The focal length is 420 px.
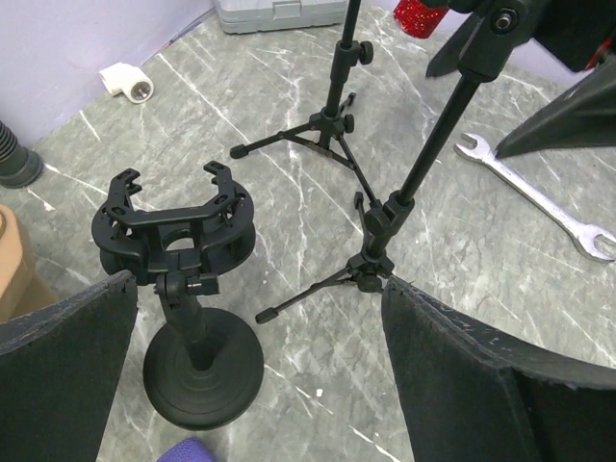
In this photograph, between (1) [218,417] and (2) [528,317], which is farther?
(2) [528,317]

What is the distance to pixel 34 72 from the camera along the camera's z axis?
0.459 meters

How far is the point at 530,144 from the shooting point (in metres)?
0.220

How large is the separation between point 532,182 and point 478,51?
1.325 feet

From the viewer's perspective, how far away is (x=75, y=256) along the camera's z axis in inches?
16.66

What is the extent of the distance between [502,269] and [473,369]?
17.15 inches

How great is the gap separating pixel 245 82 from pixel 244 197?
1.167ft

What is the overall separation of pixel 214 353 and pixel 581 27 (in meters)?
0.350

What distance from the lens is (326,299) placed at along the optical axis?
433 mm

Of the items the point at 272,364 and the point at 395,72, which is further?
the point at 395,72

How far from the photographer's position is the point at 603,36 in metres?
0.236

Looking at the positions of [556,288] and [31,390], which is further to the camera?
[556,288]

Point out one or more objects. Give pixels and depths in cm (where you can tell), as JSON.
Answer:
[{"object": "wrench", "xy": [533, 197], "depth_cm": 53.0}, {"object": "red microphone", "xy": [418, 14]}]

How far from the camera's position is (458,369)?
0.291ft

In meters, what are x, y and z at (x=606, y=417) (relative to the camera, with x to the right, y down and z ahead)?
(0.036, 0.022, 0.052)

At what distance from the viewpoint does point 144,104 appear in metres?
0.545

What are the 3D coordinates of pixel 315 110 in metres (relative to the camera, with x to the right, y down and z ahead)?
(0.009, -0.166, 0.574)

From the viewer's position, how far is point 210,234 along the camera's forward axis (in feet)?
0.826
